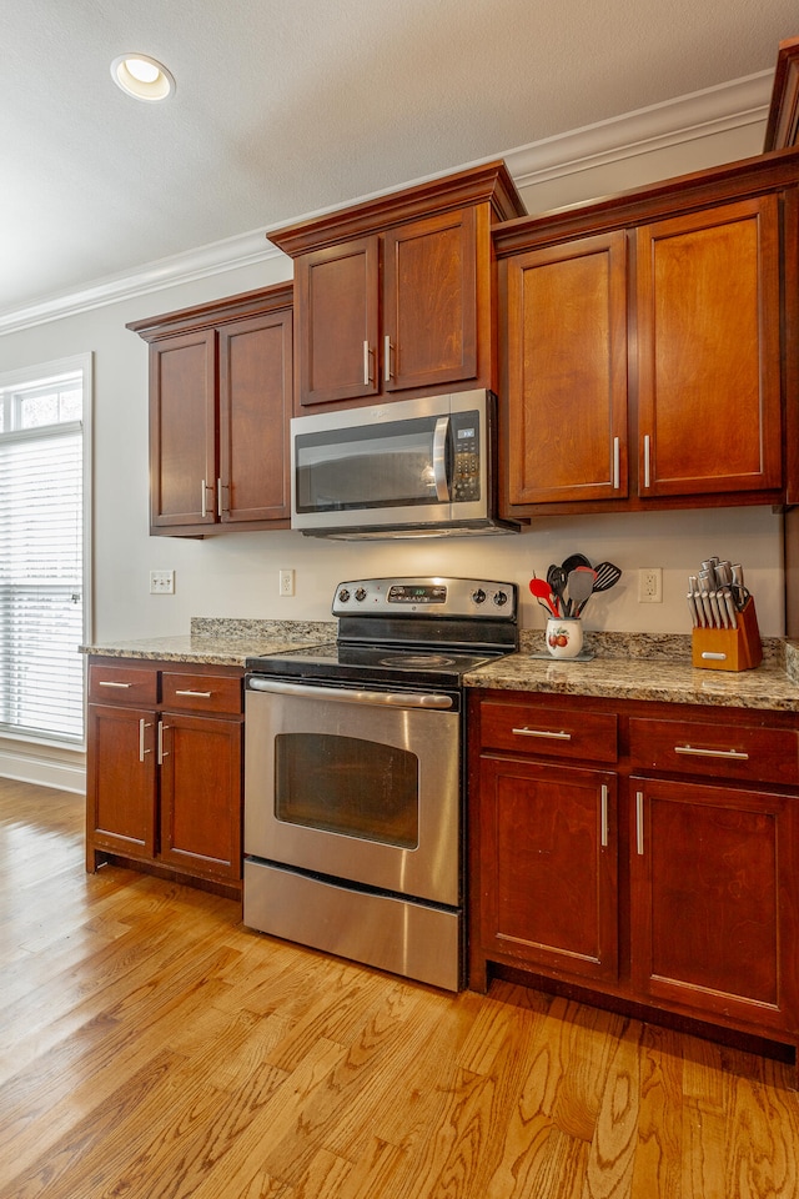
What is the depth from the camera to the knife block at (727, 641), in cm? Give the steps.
Opposite edges: (750, 596), (750, 670)
Real size across the view ≈ 21.3 cm
Size in the image = 670 − 596 = 74 px
Focal length ≈ 630 px
Depth = focal length × real size / size in the image = 630 × 21.3 / 74 = 181.3 cm
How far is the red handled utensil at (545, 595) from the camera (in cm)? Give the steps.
Opposite edges: (531, 579), (561, 615)
Real size across the view ≈ 16.1 cm
Size in the image = √((561 − 531)² + (615 − 579)²) = 47 px
Depth = focal length × real size / size in the image = 630 × 16.1 / 47 = 215.8 cm
